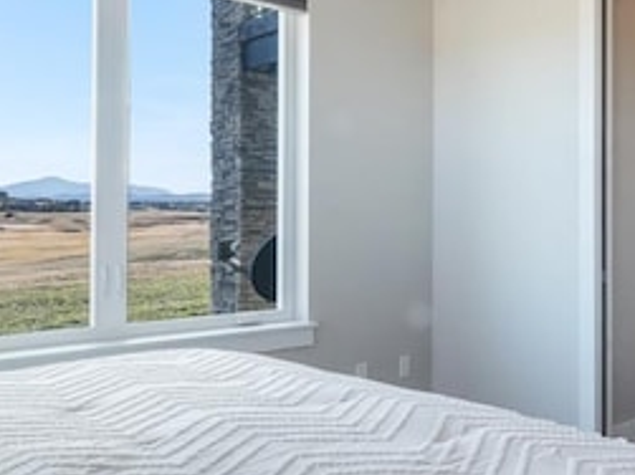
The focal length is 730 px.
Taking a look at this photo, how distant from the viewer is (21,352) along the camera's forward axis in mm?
2743

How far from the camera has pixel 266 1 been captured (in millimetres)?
3267

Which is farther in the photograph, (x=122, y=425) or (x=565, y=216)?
(x=565, y=216)

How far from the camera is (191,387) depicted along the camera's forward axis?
5.17 ft

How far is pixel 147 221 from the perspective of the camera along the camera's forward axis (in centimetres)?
310

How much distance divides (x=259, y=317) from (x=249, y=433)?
216cm

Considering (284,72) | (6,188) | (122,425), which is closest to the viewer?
(122,425)

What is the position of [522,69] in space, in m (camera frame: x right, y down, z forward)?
(0.97, -0.80, 3.33)

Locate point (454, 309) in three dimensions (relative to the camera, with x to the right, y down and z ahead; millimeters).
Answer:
(708, 365, 3678)

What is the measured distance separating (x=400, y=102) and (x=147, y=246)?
1.43 meters

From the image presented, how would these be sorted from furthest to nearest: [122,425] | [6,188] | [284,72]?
[284,72] → [6,188] → [122,425]

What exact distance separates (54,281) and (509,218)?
6.45 feet

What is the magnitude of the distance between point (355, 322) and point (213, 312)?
0.68 m

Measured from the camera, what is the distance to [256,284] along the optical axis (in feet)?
11.2

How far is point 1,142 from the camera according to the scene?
111 inches

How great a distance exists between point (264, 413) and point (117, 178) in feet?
6.12

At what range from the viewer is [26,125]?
2852mm

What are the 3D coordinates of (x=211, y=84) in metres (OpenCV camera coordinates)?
(-0.45, -0.67, 3.29)

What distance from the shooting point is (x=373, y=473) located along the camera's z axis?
1009 millimetres

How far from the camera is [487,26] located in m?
3.51

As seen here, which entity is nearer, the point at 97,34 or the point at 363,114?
the point at 97,34

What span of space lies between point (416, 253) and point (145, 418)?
252cm

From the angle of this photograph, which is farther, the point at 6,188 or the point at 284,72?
the point at 284,72
